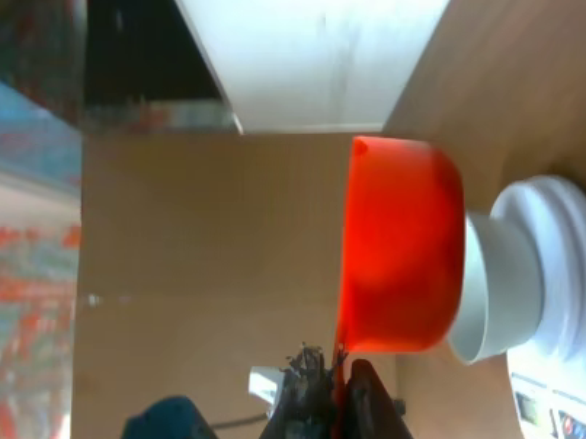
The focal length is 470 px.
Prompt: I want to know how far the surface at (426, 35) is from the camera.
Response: About 0.717 m.

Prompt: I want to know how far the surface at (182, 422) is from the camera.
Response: About 0.386 m.

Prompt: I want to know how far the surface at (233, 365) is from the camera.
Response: About 1.162 m.

